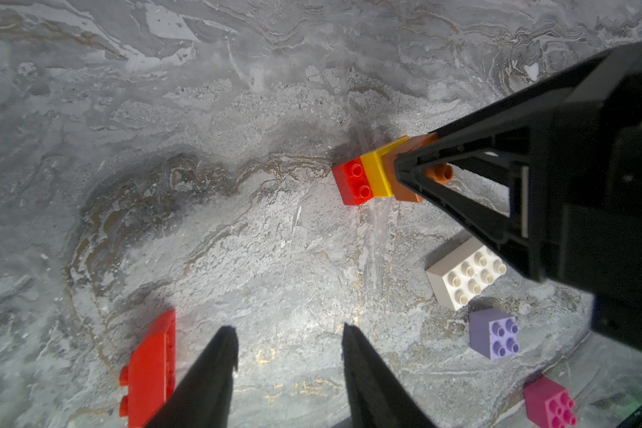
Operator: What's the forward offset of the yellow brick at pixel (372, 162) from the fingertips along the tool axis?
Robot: 10.5cm
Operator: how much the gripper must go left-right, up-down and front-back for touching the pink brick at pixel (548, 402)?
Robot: 24.4cm right, 17.9cm down, 6.8cm forward
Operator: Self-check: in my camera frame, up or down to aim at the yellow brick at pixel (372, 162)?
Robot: up
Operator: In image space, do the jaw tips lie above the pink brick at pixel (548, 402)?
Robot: yes
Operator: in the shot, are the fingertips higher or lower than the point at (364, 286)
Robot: lower
